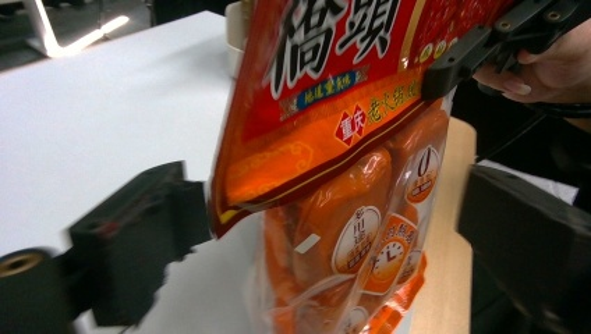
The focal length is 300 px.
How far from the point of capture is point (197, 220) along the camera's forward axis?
0.083 metres

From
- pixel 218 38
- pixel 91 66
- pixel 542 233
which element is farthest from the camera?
pixel 218 38

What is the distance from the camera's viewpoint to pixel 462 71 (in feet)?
0.510

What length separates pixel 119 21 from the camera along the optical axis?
1.943 metres

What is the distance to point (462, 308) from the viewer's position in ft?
0.860

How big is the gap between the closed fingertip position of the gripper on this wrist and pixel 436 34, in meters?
0.090

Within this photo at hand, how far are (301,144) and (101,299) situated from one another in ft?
0.233

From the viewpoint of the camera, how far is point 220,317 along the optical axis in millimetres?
205

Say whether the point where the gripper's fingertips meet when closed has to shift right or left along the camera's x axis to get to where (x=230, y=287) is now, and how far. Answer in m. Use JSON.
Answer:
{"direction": "left", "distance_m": 0.057}

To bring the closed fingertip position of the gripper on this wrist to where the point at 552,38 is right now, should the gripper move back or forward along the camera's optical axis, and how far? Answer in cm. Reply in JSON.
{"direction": "forward", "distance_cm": 4.4}

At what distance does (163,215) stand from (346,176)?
6.9 cm

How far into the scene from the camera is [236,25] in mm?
406

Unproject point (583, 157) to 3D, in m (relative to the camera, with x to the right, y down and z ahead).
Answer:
(0.312, -0.010, 0.326)

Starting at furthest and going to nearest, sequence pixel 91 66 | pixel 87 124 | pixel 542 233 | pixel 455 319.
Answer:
pixel 91 66
pixel 87 124
pixel 455 319
pixel 542 233

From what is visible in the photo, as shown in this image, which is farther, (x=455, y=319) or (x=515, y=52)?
(x=455, y=319)

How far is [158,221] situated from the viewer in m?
0.072

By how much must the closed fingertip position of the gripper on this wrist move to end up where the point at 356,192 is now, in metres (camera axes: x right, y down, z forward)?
(0.014, 0.003, 0.007)

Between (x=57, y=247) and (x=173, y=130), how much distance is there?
0.517ft

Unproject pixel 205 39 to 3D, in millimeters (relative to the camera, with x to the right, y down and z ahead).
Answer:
(-154, -220, 517)

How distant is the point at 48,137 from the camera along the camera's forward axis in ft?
0.960

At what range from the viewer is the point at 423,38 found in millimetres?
130

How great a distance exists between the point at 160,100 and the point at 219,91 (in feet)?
0.252

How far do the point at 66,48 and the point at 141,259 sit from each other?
204.6 centimetres

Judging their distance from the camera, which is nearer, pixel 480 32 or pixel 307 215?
pixel 307 215

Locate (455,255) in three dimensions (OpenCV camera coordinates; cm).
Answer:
(15.9, 8.8, 30.0)

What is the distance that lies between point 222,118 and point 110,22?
2.064 metres

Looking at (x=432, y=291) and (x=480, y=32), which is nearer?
(x=480, y=32)
